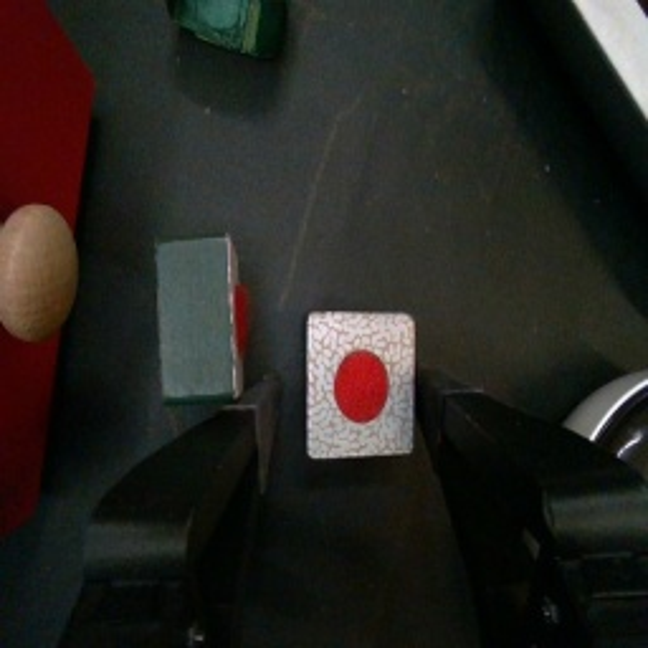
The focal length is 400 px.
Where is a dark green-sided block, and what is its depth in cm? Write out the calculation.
Pixel: (198, 277)
Edges: (161, 322), (234, 319)
Apparent size = √((234 - 161)² + (322 - 319)²) = 73 px
Real size ≈ 2.2 cm
Distance from the camera = focal length × real size / apparent size = 400 × 2.2 / 73 = 12.1 cm
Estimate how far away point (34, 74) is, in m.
0.107
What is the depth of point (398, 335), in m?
0.132
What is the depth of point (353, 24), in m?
0.160
